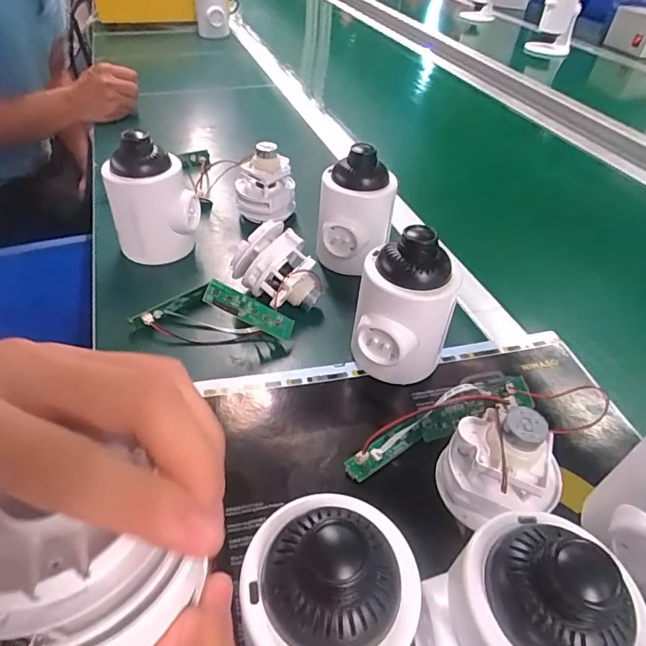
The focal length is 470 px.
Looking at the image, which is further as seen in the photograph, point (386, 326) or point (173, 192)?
point (173, 192)

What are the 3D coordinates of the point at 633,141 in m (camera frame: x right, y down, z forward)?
(0.540, -0.316, 0.816)

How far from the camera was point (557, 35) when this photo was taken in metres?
1.177

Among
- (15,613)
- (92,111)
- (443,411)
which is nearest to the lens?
(15,613)

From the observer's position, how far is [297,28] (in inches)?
78.65

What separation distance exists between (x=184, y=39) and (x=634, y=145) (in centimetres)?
111.1

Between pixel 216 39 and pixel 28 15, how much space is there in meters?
0.550

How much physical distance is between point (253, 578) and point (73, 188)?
45.68 inches

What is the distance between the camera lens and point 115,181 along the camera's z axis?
44.0 cm

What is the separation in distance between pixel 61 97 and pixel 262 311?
640mm

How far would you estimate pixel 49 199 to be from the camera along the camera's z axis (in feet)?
3.683

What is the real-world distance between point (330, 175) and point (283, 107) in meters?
0.474

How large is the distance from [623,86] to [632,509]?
132.9 cm

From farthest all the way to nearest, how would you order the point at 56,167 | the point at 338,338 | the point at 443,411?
the point at 56,167, the point at 338,338, the point at 443,411

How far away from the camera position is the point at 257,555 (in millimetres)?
197

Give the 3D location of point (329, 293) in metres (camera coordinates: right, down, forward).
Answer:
(0.007, -0.030, 0.478)

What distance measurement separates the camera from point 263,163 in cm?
53.3

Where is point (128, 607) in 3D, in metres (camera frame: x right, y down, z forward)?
(-0.053, 0.078, 0.129)

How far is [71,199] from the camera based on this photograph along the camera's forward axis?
1.126m

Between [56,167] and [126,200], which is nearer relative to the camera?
[126,200]

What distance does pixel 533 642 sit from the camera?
17.9 cm

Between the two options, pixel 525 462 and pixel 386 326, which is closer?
pixel 525 462

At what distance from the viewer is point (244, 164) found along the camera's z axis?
0.549m
